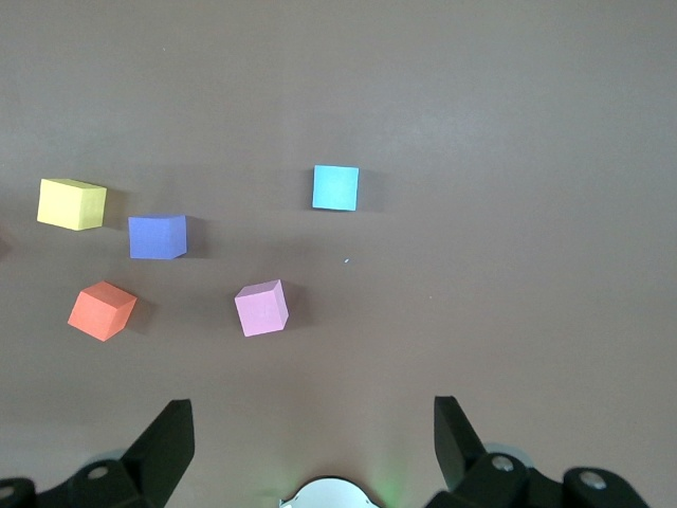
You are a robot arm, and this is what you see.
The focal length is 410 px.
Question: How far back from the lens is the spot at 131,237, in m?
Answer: It's about 0.585 metres away.

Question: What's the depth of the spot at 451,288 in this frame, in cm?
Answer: The camera is 64.6 centimetres from the spot at 451,288.

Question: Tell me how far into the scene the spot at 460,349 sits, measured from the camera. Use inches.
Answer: It's about 26.2 inches away.

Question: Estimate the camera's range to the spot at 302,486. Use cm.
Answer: Depth: 72.9 centimetres.

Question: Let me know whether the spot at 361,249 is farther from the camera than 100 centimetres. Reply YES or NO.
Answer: NO

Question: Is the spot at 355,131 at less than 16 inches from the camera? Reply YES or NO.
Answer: NO

